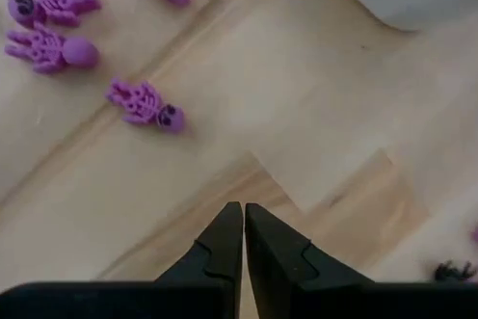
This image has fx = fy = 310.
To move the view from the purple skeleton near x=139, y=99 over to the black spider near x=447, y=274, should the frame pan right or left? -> Right
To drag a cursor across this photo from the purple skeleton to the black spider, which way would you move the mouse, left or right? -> Right
